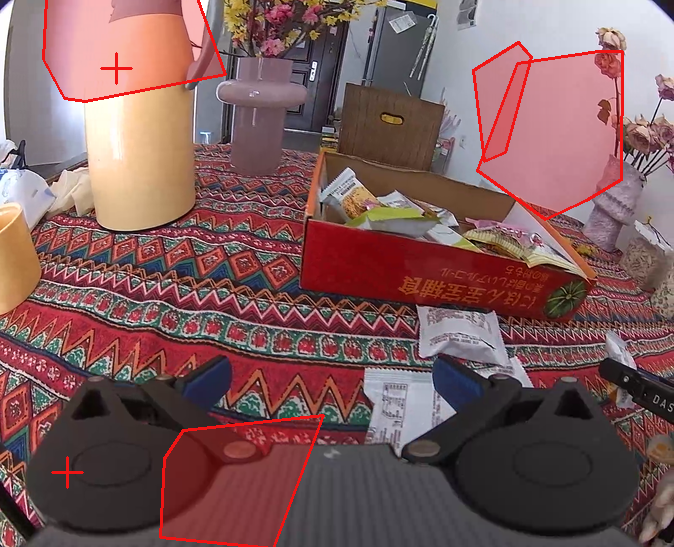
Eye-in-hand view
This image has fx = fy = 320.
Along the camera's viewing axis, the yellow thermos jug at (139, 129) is 9.8 inches out.
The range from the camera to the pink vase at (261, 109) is 17.0 inches.
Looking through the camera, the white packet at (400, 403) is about 7.2 inches away.
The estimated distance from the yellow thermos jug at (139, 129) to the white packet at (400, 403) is 13.3 inches.
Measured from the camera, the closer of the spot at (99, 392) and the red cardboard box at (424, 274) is the spot at (99, 392).
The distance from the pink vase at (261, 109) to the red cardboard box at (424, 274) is 14.4 inches.
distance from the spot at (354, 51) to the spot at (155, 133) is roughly 177.4 inches
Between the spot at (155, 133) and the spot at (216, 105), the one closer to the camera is the spot at (155, 133).
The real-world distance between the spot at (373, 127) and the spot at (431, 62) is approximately 79.5 inches.
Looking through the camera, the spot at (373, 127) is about 43.6 inches away.
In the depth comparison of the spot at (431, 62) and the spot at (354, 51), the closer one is the spot at (431, 62).
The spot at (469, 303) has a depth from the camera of 11.1 inches.
